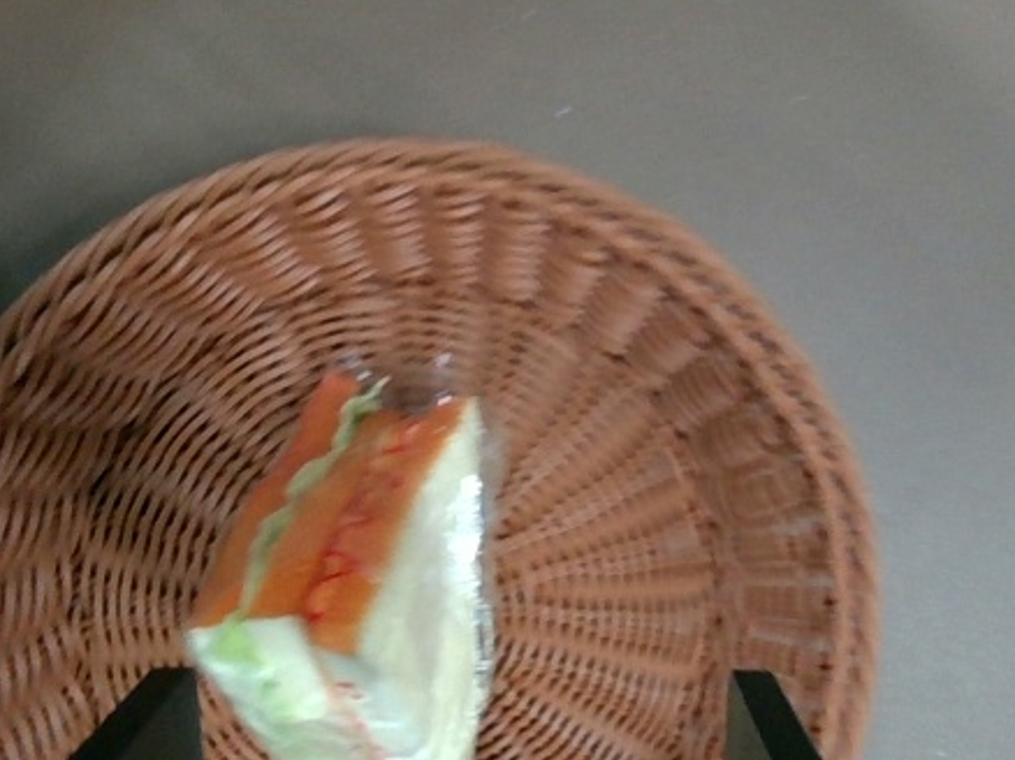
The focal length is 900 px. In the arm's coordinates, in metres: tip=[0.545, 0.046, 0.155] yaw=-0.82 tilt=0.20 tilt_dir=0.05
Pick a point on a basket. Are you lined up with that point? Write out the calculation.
Basket: at (682, 531)
Spot straight below the gripper: (453, 595)
Offset right in the image ≈ 0.083 m
Offset up in the image ≈ 0.004 m
Image right, in the arm's axes = (cos(yaw), sin(yaw)) = (cos(-0.82), sin(-0.82)) = (0.682, -0.731)
Image up, in the arm's axes = (-sin(yaw), cos(yaw)) = (0.731, 0.682)
Move = offset right · image right + offset up · image up = 0.083 · (0.682, -0.731) + 0.004 · (0.731, 0.682) = (0.060, -0.058) m
Target = tip + move = (0.545, 0.046) + (0.060, -0.058) = (0.605, -0.012) m
Distance to move = √(0.060² + (-0.058)²) = 0.083 m
Lined up (within 0.02 m)? 0.083 ≥ 0.02, so no
